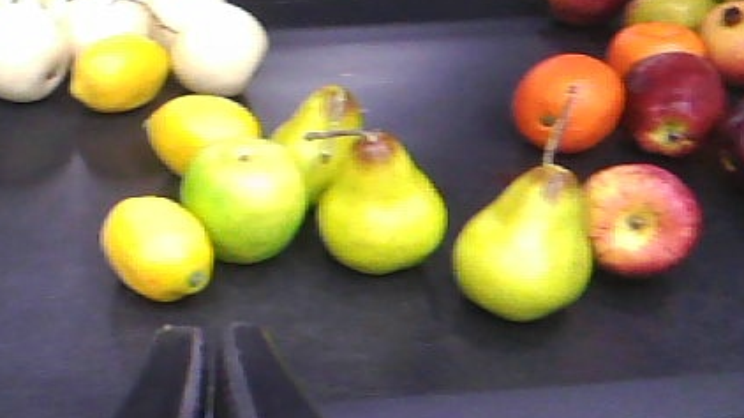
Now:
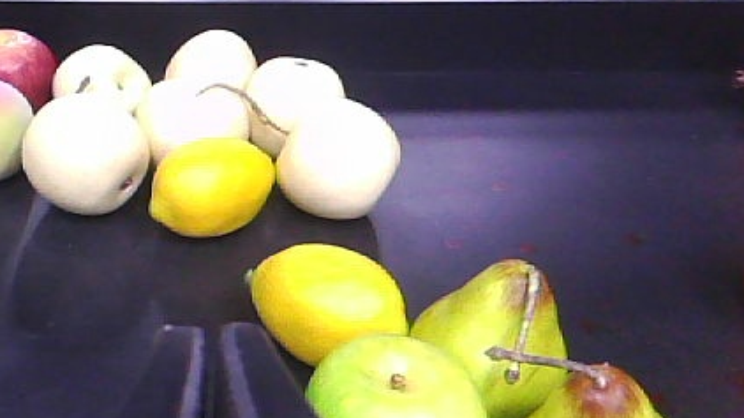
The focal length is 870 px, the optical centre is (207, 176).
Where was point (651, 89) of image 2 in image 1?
[477, 5]
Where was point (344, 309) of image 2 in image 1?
[214, 132]
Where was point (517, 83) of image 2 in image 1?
[372, 5]
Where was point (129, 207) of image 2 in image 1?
[55, 96]
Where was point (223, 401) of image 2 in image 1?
on the gripper
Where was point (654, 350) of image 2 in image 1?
[446, 164]
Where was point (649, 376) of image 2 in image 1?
[439, 179]
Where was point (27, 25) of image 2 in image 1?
out of view
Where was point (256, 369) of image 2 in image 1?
on the gripper
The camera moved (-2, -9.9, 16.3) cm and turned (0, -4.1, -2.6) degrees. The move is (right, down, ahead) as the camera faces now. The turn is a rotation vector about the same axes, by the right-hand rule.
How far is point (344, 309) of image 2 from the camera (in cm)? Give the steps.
In image 1: (214, 132)
Lens distortion: small
With the camera's turn undone = (214, 132) rotated by (0, 4.1, 2.6) degrees = (278, 134)
Disparity in y = 134 - 309 = -175 px
Pixels from centre = 134 - 176 = -42 px
Depth = (focal length * move down - pixels from centre * move ahead) / disparity = (870 * (-9.9) - (-42) * 16.3) / (-175) = (-8613 - (-684.6)) / (-175) = -7928.4 / (-175) = 45.3 cm
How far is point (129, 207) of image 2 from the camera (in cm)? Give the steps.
In image 1: (55, 96)
Lens distortion: small
With the camera's turn undone = (55, 96) rotated by (0, 4.1, 2.6) degrees = (122, 91)
Disparity in y = 91 - 207 = -116 px
Pixels from centre = 91 - 176 = -85 px
Depth = (focal length * move down - pixels from centre * move ahead) / disparity = (870 * (-9.9) - (-85) * 16.3) / (-116) = (-8613 - (-1385.5)) / (-116) = -7227.5 / (-116) = 62.3 cm
